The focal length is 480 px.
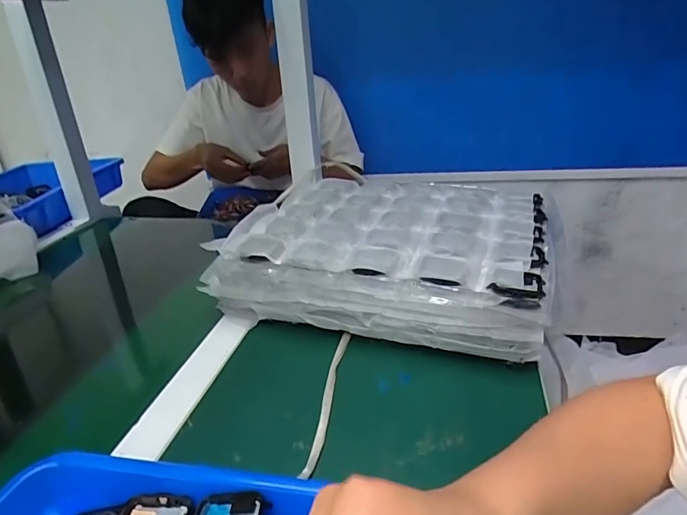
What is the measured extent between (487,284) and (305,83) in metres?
0.440

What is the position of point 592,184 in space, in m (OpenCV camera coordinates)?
(0.499, -0.146, 0.965)

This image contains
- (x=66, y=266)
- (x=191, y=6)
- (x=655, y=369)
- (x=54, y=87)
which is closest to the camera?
(x=655, y=369)

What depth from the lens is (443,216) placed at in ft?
1.745

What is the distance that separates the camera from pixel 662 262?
1.116m

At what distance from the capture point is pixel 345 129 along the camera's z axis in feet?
3.602

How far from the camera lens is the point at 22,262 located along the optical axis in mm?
652

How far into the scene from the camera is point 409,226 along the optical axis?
1.698 ft

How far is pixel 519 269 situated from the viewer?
0.431 metres

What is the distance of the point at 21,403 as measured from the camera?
5.511 feet

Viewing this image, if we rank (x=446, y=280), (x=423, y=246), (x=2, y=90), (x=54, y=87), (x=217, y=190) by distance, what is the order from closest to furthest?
1. (x=446, y=280)
2. (x=423, y=246)
3. (x=54, y=87)
4. (x=217, y=190)
5. (x=2, y=90)

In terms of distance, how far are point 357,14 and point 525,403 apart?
0.694m

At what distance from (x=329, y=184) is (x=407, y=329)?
29.5 cm

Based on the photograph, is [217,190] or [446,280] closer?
[446,280]

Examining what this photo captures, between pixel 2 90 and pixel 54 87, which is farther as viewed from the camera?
pixel 2 90

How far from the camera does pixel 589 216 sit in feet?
3.354

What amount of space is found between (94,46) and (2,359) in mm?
1053

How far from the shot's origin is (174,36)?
1315 mm

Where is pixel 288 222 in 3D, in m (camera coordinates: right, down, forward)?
(-0.065, -0.042, 0.568)

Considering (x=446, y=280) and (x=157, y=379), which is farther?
(x=157, y=379)

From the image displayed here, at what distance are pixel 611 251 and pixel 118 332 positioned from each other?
1077 mm

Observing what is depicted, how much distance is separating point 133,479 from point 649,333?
1267mm

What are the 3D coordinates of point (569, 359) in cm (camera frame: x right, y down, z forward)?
(36.0, 16.3, 76.5)
